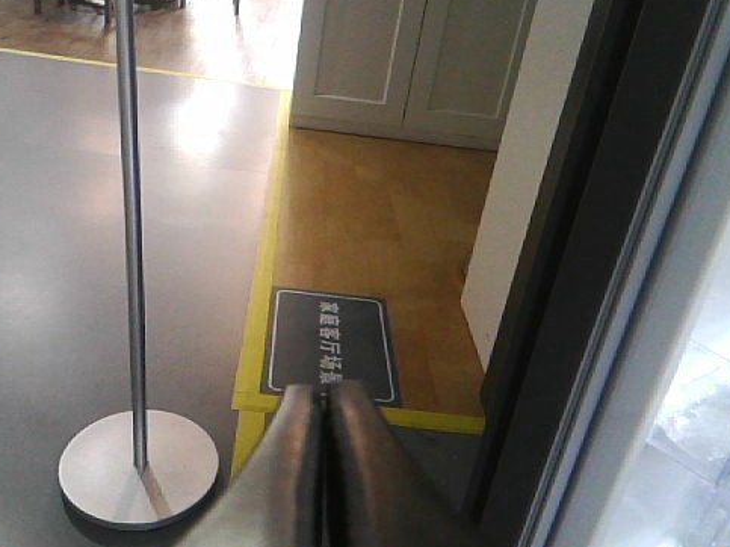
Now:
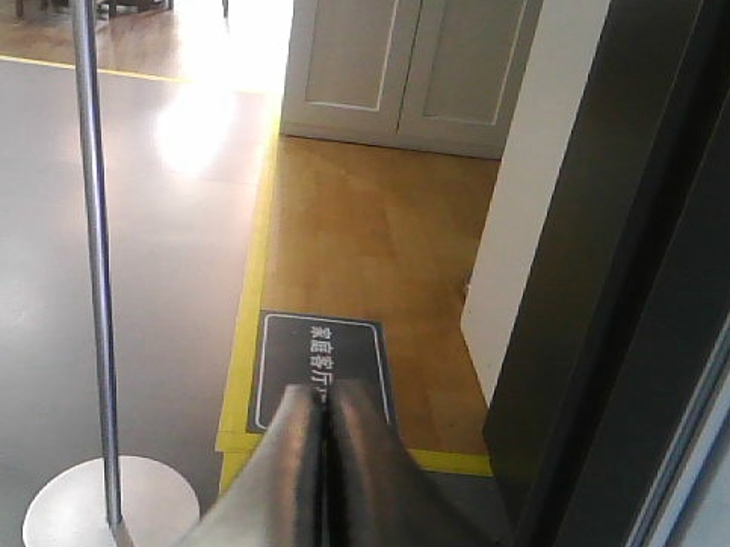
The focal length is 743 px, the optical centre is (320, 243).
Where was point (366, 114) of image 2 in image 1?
[373, 107]
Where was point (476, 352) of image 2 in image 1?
[475, 326]
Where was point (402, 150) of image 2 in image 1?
[408, 142]
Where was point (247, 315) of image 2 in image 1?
[259, 290]
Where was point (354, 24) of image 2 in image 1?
[362, 21]
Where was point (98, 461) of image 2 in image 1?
[126, 415]
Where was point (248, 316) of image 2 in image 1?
[261, 292]
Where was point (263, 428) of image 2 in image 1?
[275, 390]
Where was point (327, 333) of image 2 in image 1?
[334, 307]
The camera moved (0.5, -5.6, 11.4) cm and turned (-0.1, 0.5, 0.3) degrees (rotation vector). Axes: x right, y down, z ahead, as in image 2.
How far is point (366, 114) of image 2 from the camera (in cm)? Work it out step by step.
In image 1: (373, 107)
Lens distortion: small
With the camera's turn undone = (373, 107) rotated by (0.1, -0.5, -0.3) degrees = (366, 105)
Shift in y = 105 - 114 = -9 px, too small to triangulate
Estimated depth ≈ 300.6 cm
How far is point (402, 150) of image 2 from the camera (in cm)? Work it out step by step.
In image 1: (408, 142)
Lens distortion: small
With the camera's turn undone = (408, 142) rotated by (0.1, -0.5, -0.3) degrees = (401, 140)
Shift in y = 140 - 150 = -10 px
Pixels from centre = 140 - 243 = -103 px
Depth = (focal length · move down - pixels from centre · move ahead) / shift = (743 · (-5.6) - (-103) · 11.4) / (-10) = (-4160.8 - (-1174.2)) / (-10) = -2986.6 / (-10) = 298.7 cm
